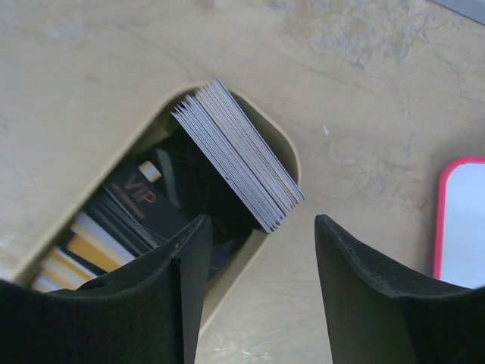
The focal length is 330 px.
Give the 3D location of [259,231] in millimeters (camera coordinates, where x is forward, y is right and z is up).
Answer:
(221, 12, -33)

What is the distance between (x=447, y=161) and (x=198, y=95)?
0.855 feet

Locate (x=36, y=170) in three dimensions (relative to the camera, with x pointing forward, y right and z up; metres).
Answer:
(0.208, -0.125, 0.007)

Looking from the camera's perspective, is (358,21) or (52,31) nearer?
(52,31)

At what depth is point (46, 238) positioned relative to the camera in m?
0.209

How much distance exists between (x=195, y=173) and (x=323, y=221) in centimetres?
10.2

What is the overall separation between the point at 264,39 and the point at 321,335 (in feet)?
0.791

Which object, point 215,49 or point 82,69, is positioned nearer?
point 82,69

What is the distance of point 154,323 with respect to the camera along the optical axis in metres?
0.074

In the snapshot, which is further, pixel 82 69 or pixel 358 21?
pixel 358 21

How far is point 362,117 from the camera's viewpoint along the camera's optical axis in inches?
10.94

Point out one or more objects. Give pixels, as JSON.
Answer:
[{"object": "tan oval tray", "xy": [282, 145]}]

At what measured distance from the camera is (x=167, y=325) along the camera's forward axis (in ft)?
0.272

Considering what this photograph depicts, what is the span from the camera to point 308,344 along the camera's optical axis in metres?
0.263

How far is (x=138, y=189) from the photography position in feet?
0.654

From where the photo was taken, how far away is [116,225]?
0.195 metres

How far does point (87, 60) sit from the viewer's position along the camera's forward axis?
0.216 m

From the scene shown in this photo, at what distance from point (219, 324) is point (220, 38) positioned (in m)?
0.208
